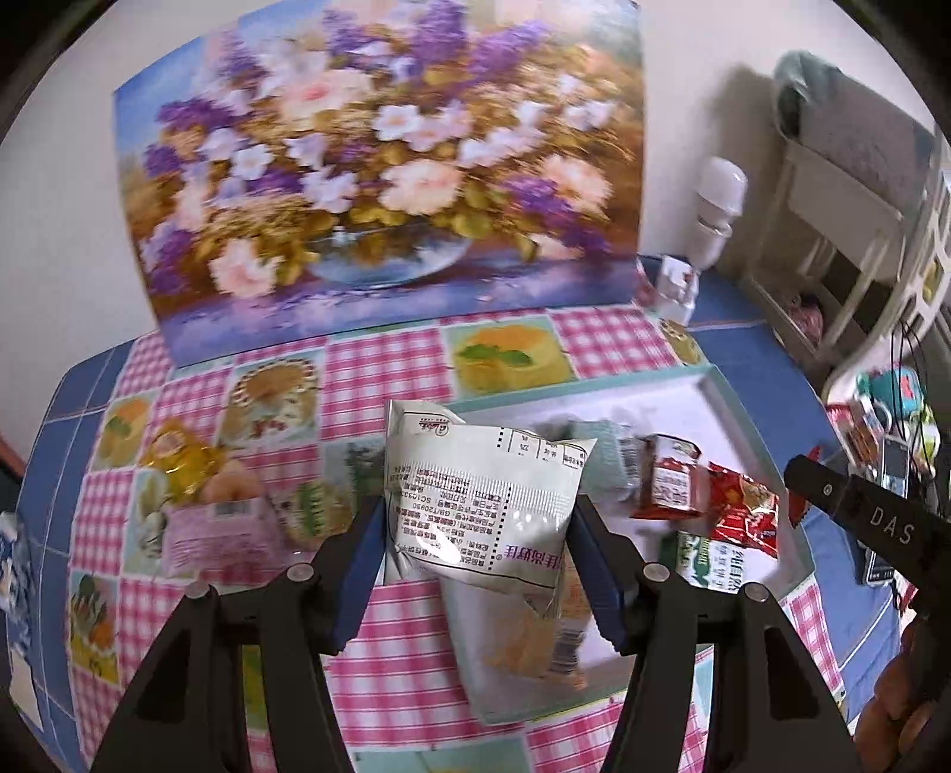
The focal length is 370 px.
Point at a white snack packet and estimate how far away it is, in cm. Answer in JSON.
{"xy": [480, 503], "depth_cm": 10.7}
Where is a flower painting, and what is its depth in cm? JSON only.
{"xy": [325, 167], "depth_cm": 27.2}
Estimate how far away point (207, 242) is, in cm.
28.4
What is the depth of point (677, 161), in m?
0.367
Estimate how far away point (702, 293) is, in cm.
44.3
